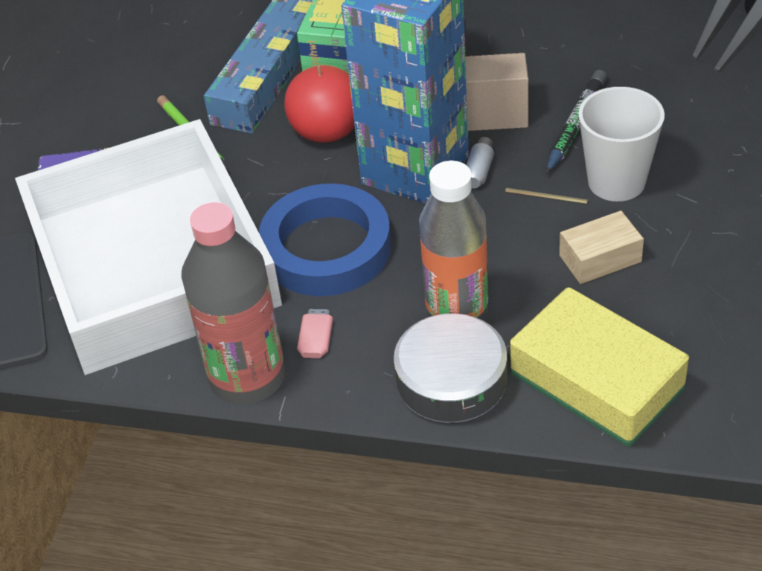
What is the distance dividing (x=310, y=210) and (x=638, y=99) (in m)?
0.293

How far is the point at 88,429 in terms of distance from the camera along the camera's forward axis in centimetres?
200.2

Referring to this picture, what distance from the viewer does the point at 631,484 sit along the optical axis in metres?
1.017

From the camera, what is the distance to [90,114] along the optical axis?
1320mm

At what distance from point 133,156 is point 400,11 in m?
0.288

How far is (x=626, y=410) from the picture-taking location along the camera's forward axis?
988mm

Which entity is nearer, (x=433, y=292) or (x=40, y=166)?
(x=433, y=292)

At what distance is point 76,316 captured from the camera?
3.735 feet

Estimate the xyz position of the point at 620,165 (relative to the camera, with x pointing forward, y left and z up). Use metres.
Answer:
(1.149, -0.198, 0.099)

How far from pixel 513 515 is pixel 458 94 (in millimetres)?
867

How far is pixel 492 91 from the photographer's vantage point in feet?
4.033

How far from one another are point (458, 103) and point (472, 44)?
0.632 feet

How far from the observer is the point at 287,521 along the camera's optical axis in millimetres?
1908

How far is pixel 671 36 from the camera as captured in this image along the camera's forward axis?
52.57 inches

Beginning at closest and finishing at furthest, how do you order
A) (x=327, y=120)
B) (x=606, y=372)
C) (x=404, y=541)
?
(x=606, y=372) < (x=327, y=120) < (x=404, y=541)

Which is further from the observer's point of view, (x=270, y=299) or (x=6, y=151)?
(x=6, y=151)

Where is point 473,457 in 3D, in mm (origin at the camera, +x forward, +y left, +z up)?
(1032, -69, -128)

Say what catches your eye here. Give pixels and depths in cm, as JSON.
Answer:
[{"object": "plug", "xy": [315, 333], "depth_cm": 109.8}]
